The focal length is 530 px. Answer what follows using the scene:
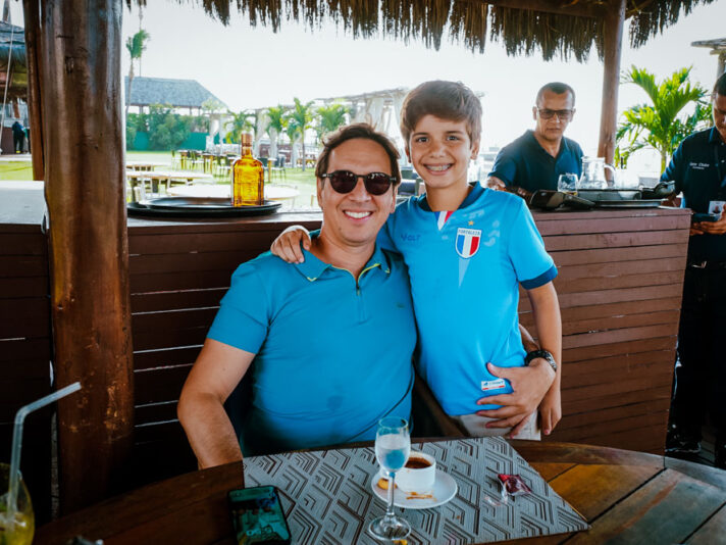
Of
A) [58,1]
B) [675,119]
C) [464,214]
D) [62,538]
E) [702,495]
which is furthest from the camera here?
[675,119]

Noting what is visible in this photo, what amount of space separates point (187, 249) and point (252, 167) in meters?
0.52

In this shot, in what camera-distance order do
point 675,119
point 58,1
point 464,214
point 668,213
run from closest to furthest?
point 58,1 < point 464,214 < point 668,213 < point 675,119

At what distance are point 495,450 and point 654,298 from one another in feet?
7.03

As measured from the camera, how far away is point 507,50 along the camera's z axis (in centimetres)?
524

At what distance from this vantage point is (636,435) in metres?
3.09

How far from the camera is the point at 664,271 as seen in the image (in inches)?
117

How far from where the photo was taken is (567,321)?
9.11 ft

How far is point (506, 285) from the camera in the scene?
1.82 metres

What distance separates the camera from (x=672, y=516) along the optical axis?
110cm

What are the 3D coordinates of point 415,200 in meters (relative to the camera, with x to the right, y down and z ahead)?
(0.20, -0.28, 2.02)

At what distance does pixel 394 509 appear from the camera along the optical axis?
42.1 inches

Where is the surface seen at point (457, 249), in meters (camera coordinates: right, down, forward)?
(0.32, -0.08, 1.80)

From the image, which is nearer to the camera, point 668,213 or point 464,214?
point 464,214

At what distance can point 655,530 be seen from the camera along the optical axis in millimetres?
1056

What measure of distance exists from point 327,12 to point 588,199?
2922mm

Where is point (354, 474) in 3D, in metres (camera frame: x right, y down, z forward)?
(-0.02, 0.46, 1.21)

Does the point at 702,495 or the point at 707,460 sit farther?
the point at 707,460

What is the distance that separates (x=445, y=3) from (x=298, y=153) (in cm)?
2469

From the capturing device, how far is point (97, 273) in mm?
1529

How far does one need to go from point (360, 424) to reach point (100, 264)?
922mm

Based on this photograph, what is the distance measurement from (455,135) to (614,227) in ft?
4.62
